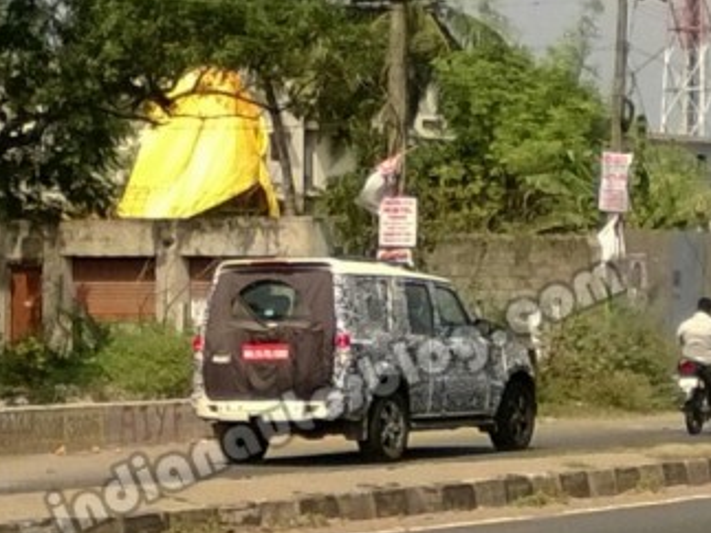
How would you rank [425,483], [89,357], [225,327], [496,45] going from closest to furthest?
[425,483] < [225,327] < [89,357] < [496,45]

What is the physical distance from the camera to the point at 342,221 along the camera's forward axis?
39741mm

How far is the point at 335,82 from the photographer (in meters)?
40.3

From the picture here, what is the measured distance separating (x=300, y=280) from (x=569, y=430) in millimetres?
7940

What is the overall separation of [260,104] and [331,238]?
532cm

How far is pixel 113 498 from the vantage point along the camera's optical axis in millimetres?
14967

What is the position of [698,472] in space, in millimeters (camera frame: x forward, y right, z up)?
(19492, 3296, -1975)

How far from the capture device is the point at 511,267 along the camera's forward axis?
34.1m

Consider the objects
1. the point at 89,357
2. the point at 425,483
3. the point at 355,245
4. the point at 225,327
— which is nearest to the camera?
the point at 425,483

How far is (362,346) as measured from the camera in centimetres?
1949

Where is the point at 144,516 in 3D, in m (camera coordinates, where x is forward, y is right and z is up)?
(13.99, -1.45, -1.72)

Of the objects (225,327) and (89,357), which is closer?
(225,327)

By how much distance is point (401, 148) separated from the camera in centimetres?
2924

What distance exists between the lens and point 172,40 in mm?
31896

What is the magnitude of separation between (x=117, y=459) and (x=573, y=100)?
2489cm

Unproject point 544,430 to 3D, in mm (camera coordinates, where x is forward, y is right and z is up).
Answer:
(26388, 2458, -2129)

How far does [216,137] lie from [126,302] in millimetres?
13256

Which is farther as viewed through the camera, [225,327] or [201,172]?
[201,172]

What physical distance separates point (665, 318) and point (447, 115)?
9.81 m

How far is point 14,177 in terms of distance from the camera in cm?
3370

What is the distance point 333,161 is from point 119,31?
2330cm

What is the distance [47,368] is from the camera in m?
27.5

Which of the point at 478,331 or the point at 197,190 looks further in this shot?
the point at 197,190
